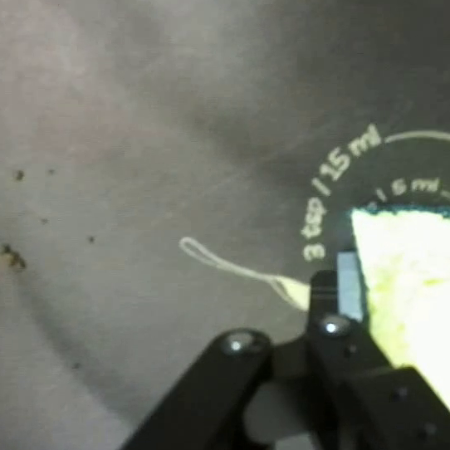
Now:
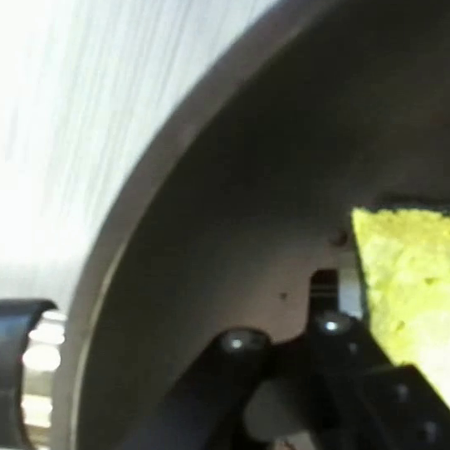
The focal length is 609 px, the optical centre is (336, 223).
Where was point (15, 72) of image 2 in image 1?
out of view
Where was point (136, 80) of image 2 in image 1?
out of view
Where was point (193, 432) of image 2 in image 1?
on the gripper
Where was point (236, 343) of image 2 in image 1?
on the gripper
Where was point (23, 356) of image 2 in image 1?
out of view
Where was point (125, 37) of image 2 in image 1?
out of view
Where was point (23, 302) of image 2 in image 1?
out of view
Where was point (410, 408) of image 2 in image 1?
on the gripper
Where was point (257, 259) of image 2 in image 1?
out of view
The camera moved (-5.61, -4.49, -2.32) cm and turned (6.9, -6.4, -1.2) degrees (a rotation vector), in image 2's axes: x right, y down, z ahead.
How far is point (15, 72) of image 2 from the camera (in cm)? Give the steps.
In image 1: out of view, so can't triangulate
Depth by eye: about 17.3 cm
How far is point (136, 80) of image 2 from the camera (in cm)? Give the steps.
In image 1: out of view, so can't triangulate
Depth by eye: about 16.8 cm
